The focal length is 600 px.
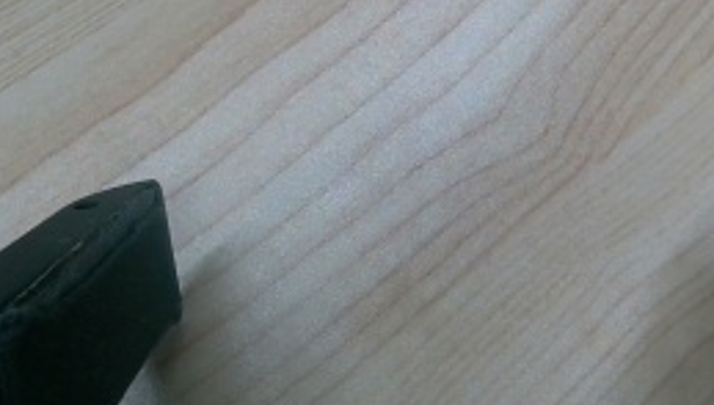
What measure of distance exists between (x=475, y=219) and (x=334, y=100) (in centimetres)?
3.5

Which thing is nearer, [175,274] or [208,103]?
[175,274]

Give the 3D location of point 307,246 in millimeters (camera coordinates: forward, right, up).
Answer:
(103, -8, -8)

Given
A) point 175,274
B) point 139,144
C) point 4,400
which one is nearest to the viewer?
point 4,400

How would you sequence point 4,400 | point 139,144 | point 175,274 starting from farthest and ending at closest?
point 139,144
point 175,274
point 4,400

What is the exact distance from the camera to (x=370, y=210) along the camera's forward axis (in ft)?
0.343

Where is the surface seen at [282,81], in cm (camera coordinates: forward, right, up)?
(11.6, -1.4, 2.3)

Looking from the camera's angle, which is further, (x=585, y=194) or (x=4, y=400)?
(x=585, y=194)

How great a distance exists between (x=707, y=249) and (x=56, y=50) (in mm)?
127

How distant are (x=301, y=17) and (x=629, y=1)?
67mm

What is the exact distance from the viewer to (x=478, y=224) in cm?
10.2

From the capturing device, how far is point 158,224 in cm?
8.3

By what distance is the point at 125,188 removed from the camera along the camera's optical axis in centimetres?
8.6

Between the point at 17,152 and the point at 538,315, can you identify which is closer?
the point at 538,315

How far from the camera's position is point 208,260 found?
0.341 feet

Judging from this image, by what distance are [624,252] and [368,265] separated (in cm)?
4.4

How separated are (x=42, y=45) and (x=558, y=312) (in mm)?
110

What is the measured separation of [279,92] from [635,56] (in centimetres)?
6.9

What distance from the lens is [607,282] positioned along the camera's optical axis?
0.096 m

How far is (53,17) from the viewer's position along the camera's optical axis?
127 mm

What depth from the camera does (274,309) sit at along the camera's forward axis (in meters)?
0.100

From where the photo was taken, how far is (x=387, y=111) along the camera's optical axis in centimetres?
11.2

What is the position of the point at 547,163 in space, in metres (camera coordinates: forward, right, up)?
(0.105, 0.034, 0.007)
